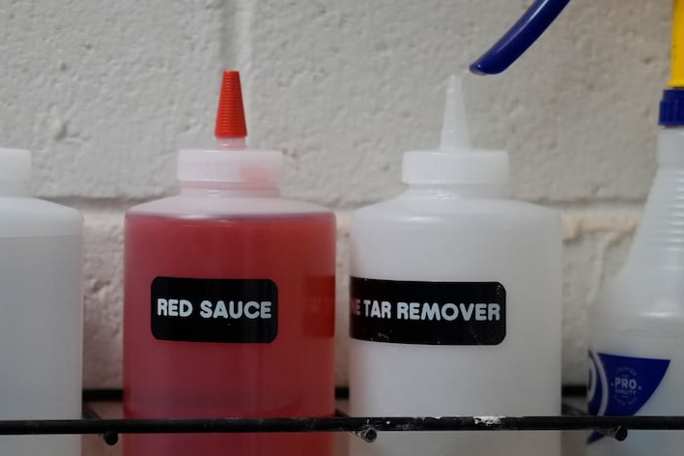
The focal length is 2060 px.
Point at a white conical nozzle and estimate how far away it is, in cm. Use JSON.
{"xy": [457, 151], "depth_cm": 78.6}
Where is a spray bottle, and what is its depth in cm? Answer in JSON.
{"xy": [678, 302], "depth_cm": 78.3}
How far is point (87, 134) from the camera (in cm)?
83.8
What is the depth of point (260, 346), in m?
0.767
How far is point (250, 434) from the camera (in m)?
0.771
